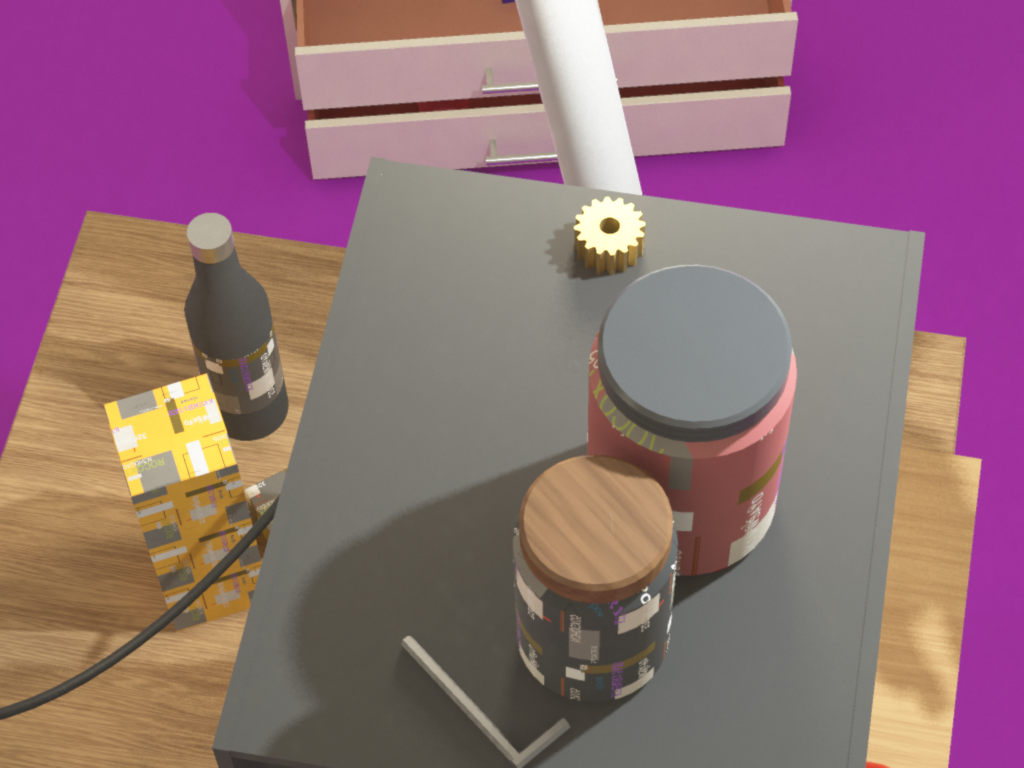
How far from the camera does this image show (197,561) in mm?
1569

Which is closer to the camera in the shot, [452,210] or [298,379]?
[452,210]

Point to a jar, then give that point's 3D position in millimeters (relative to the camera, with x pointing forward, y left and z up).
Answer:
[697,403], at (902, -73, -8)

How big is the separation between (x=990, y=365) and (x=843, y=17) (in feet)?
1.820

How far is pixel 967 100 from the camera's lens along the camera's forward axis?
292.8 cm

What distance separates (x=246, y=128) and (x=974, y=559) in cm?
106.3

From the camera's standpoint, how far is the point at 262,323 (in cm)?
161.6

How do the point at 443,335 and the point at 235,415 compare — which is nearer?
the point at 443,335

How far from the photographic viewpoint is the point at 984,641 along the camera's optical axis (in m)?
2.534

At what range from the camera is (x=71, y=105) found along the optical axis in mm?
2953

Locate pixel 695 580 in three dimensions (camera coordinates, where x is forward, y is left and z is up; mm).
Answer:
(1006, -80, -86)

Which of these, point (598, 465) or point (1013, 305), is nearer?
point (598, 465)

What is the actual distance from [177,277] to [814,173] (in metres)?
1.259

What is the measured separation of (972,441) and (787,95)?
480 millimetres

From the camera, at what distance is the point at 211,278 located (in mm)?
1566

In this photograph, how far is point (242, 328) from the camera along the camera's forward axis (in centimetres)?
160.4

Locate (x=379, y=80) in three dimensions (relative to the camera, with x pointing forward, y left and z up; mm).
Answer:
(2732, 158, 361)

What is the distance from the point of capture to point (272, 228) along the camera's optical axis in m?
2.845
